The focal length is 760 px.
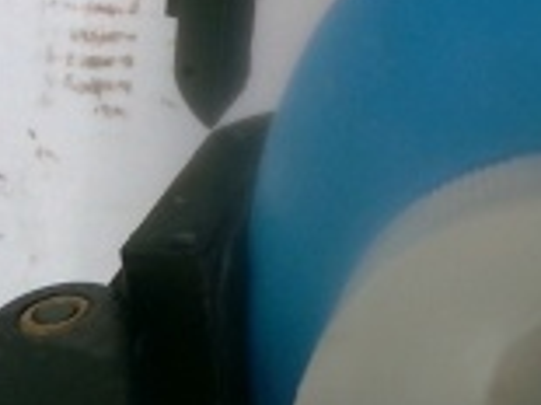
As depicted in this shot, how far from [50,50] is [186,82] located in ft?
0.747

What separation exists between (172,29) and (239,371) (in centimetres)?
27.9

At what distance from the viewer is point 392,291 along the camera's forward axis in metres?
0.055

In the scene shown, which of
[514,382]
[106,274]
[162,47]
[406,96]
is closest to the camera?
[514,382]

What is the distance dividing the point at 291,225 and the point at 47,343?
0.024 metres

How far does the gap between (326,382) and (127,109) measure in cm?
31.3

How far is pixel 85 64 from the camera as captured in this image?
0.357m

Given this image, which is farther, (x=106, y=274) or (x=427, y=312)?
(x=106, y=274)

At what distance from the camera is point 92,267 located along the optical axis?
14.89 inches

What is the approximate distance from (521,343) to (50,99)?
339mm

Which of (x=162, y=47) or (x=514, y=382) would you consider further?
(x=162, y=47)

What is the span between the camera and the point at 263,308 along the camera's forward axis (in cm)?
8.2

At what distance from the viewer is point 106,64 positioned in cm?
35.5

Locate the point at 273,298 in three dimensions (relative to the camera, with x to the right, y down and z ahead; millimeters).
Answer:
(1, 10, 80)

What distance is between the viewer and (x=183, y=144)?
356mm

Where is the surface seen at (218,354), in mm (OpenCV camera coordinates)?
(-5, 15, 80)

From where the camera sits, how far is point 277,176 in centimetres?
8.2

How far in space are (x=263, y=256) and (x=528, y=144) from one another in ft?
0.102

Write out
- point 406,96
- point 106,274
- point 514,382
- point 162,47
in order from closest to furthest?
point 514,382 → point 406,96 → point 162,47 → point 106,274

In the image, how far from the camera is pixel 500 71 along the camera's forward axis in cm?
6.8

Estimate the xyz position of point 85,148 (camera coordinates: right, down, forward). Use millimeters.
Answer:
(-82, -26, 366)

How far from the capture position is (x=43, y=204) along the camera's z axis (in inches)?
14.80
